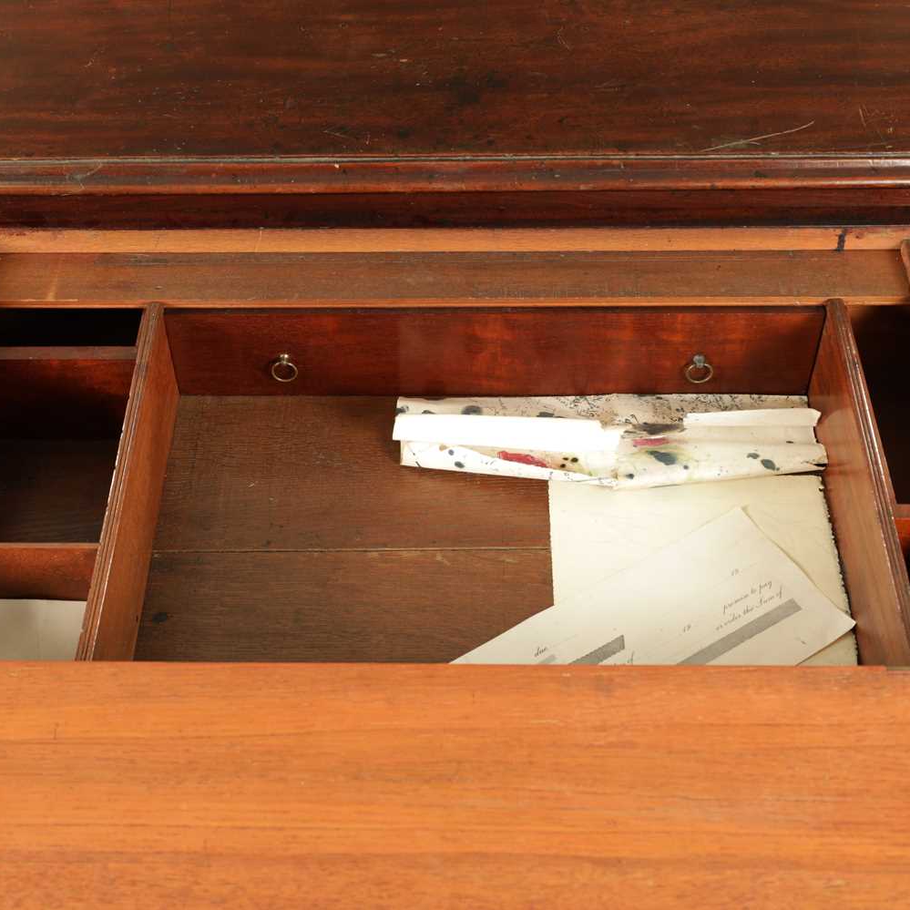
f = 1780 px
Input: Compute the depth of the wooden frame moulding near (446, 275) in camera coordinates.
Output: 1167 millimetres, roughly.
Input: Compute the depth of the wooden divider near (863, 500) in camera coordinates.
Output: 1092 millimetres, roughly.
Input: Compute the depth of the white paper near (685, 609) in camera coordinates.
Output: 1120 millimetres, roughly.
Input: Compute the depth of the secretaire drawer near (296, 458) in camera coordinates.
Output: 1205 millimetres, roughly.
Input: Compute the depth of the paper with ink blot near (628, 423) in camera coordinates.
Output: 1210 millimetres, roughly.
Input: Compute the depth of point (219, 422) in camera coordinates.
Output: 1226 millimetres, roughly.
